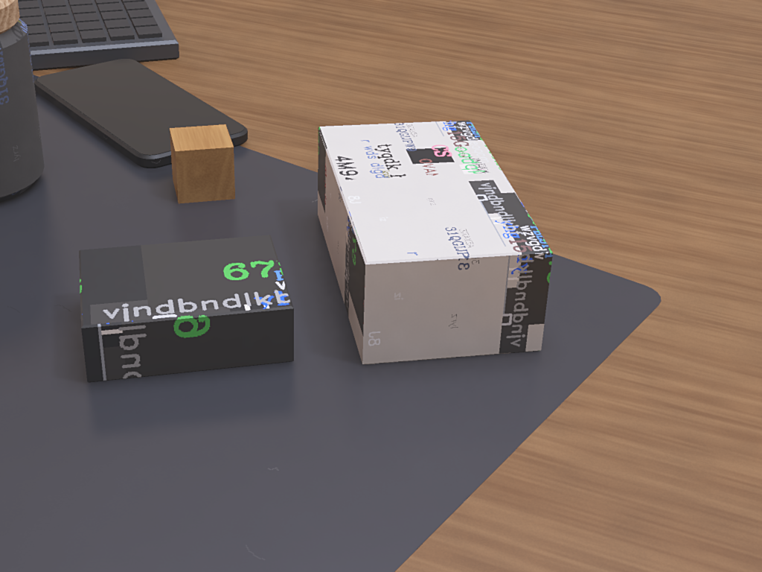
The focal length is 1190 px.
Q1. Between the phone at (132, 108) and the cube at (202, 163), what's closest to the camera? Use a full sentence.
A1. Comparing the phone at (132, 108) with the cube at (202, 163), the nearer to the camera is the cube.

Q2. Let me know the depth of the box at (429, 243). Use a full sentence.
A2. The box at (429, 243) appears at a camera distance of 504 millimeters.

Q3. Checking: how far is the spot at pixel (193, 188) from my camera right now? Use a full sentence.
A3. Looking through the camera, the spot at pixel (193, 188) is about 637 millimeters away.

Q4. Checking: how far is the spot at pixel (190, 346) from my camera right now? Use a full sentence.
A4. The spot at pixel (190, 346) has a depth from the camera of 498 millimeters.

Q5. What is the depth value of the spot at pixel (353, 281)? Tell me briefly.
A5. The depth of the spot at pixel (353, 281) is 525 millimeters.

